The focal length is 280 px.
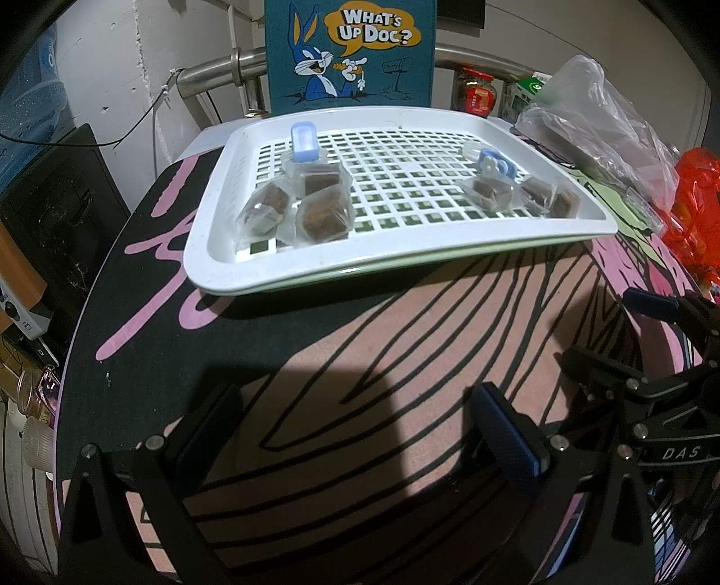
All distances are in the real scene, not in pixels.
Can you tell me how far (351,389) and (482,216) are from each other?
14.5 centimetres

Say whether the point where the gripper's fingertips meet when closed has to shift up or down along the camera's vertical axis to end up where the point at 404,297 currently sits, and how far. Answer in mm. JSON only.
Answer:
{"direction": "up", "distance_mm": 38}

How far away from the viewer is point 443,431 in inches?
4.09

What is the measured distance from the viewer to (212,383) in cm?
11.5

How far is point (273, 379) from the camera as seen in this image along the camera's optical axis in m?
0.118

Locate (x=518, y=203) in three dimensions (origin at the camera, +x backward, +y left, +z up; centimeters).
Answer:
(-17.7, -12.5, 7.8)

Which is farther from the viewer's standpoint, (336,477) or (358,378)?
(358,378)

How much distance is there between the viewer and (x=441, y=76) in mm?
406

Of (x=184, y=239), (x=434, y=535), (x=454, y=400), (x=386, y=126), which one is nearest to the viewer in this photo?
(x=434, y=535)

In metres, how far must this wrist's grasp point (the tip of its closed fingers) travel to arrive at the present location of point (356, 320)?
0.027

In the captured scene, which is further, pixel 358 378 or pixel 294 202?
pixel 294 202

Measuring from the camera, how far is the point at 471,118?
0.285m

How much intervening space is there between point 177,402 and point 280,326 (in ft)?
0.220

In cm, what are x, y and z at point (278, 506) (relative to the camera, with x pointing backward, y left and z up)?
(-8.4, 3.1, -8.0)

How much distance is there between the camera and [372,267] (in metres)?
0.115

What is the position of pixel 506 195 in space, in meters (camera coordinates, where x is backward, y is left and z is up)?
(-0.167, -0.108, 0.078)

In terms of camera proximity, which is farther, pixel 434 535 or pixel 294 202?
pixel 294 202

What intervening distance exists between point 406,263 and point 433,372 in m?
0.051

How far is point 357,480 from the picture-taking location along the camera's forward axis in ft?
0.304

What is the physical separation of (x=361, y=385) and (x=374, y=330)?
29 millimetres

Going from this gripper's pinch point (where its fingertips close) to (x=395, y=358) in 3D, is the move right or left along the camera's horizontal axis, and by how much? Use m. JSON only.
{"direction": "right", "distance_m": 0.018}

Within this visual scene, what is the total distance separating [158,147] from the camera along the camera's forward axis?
0.967 feet

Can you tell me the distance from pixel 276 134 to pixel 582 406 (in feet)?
1.183

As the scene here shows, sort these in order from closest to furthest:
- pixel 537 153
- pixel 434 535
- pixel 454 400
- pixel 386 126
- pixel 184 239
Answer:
1. pixel 434 535
2. pixel 454 400
3. pixel 184 239
4. pixel 537 153
5. pixel 386 126

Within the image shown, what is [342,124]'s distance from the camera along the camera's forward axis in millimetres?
270

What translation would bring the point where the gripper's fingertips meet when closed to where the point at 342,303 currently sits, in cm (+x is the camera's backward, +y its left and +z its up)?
(-1.3, 0.7, 3.5)

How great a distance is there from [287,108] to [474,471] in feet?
1.538
